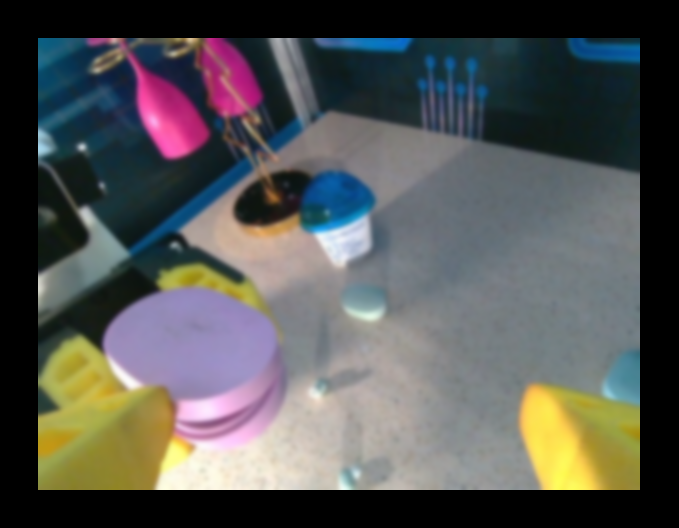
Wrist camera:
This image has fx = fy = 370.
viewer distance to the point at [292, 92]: 83.6 centimeters
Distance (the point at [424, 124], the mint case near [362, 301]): 41.6 centimeters
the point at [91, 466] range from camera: 6.5 centimeters
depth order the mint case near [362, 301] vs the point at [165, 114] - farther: the point at [165, 114]
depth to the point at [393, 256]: 51.7 centimeters
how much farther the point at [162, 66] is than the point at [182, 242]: 44.6 centimeters
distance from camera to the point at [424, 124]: 69.1 centimeters
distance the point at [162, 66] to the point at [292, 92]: 28.4 centimeters
